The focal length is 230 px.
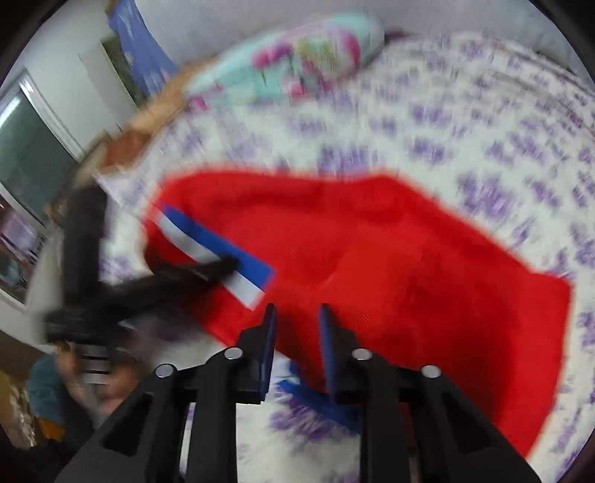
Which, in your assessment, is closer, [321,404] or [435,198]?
[321,404]

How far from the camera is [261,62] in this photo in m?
0.315

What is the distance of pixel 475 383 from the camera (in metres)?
0.096

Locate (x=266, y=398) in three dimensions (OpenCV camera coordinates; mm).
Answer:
(-24, 105, 142)

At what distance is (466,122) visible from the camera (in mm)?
223

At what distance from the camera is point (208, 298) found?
178mm

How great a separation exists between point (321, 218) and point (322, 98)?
0.813 feet

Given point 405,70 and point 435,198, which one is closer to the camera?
point 435,198

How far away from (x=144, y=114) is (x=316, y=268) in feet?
2.294

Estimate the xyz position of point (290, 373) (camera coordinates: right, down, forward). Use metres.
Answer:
(-0.006, 0.085, 0.147)

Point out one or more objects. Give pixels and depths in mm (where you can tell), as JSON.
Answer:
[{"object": "window", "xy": [26, 156]}, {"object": "pants", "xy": [372, 260], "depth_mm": 153}]

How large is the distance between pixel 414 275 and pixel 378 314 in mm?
36

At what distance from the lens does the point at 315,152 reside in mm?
250

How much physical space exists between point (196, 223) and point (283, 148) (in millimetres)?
140

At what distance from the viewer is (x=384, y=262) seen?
149mm

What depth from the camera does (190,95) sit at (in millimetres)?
460

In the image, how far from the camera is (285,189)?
202mm

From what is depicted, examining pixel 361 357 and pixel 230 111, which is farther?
pixel 230 111
